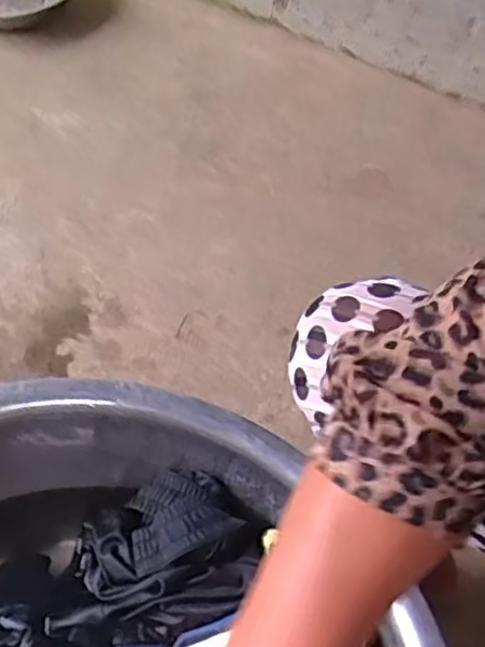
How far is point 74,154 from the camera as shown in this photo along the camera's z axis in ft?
3.827

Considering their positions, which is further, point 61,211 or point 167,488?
point 61,211

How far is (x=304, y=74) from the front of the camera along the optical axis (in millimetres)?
1362

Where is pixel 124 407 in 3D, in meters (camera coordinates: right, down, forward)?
(-0.117, 0.084, 0.697)

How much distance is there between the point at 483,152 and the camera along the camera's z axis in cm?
122.7

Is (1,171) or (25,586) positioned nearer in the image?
(25,586)

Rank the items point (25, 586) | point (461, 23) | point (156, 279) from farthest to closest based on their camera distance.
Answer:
point (461, 23) → point (156, 279) → point (25, 586)

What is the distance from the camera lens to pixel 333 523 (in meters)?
0.316

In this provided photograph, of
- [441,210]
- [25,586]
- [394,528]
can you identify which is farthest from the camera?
[441,210]

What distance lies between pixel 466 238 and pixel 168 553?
0.705 m

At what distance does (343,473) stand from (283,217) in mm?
835

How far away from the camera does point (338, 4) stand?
133.7 cm

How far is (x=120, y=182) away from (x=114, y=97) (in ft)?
0.676

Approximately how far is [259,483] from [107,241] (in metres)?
0.520

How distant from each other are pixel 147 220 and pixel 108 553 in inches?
21.75

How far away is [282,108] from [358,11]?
0.821 feet

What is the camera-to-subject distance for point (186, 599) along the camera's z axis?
663mm

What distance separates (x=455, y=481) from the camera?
31.5 centimetres

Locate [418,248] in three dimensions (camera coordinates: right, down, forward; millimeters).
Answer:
(279, -119, 1105)

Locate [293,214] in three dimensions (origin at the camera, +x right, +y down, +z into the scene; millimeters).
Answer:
(81, -174, 1129)

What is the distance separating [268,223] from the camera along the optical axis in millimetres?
1107

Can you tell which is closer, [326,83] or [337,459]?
[337,459]

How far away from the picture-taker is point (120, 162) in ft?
3.826
